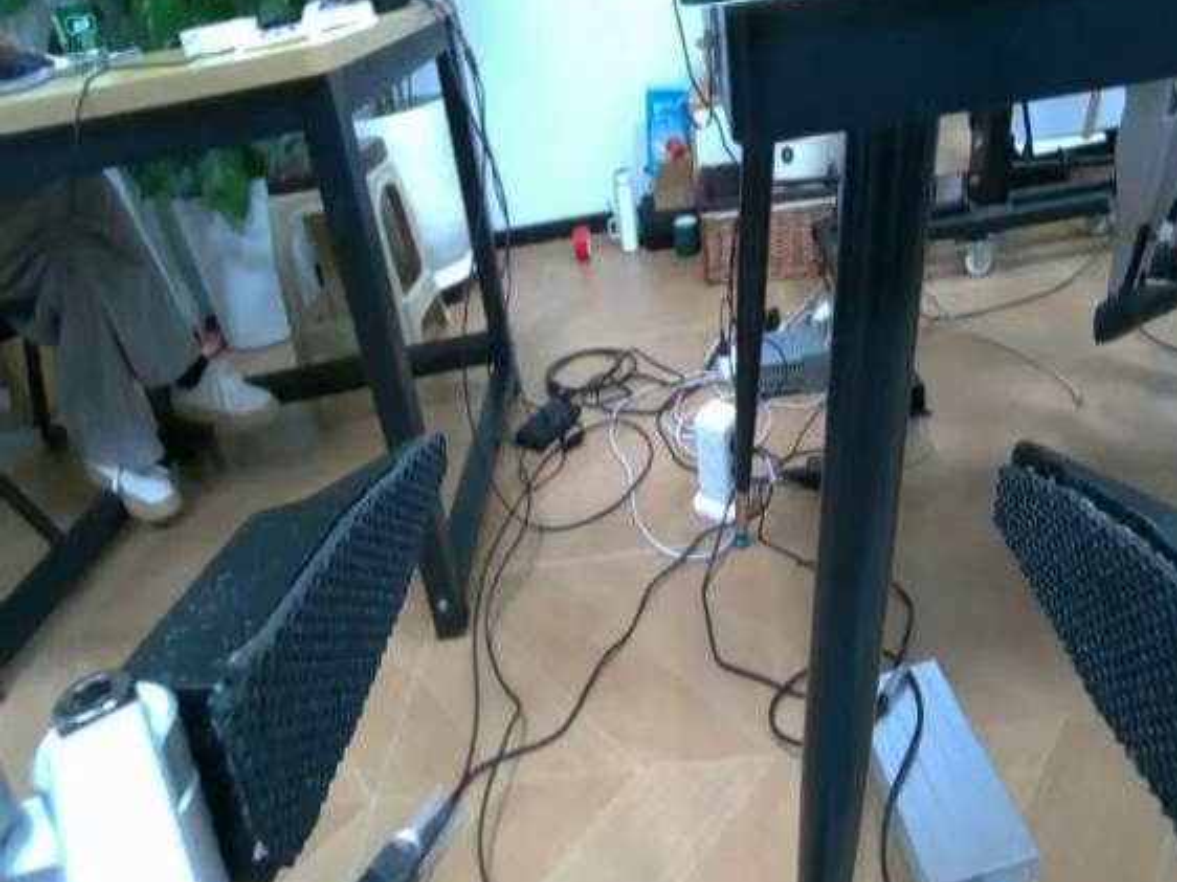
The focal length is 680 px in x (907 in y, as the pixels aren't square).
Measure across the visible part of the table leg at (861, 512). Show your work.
Real span ≈ 4.2 cm
Edges: (823, 510), (896, 515)
Span in the image = √((896 - 823)² + (515 - 510)²) = 73 px
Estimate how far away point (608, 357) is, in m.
1.926
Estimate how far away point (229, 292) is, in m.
2.266
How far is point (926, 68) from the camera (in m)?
0.266
